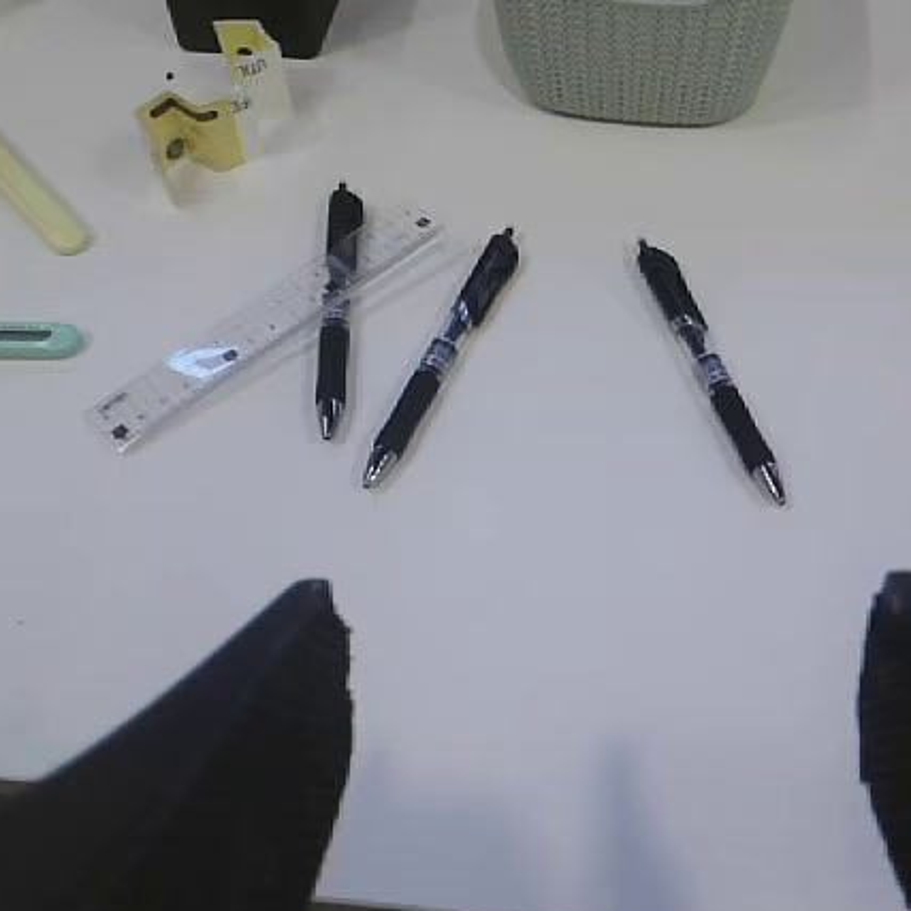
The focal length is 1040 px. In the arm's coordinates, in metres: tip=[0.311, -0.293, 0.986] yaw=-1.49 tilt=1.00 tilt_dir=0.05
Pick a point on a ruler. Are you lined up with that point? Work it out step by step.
Ruler: pixel (267, 327)
Going straight down, the gripper lands at: (560, 887)
Gap right in the picture ≈ -0.121 m
Gap up in the picture ≈ 0.213 m
Picture right, in the arm's axes = (cos(yaw), sin(yaw)) = (cos(-1.49), sin(-1.49)) = (0.081, -0.997)
Picture up, in the arm's axes = (-sin(yaw), cos(yaw)) = (0.997, 0.081)
Move = gap right · picture right + gap up · picture up = -0.121 · (0.081, -0.997) + 0.213 · (0.997, 0.081) = (0.203, 0.138) m
Goal = tip + move = (0.311, -0.293) + (0.203, 0.138) = (0.514, -0.155) m
Length of the move = √(0.203² + 0.138²) = 0.245 m
Lined up (within 0.02 m)? 0.245 ≥ 0.02, so no
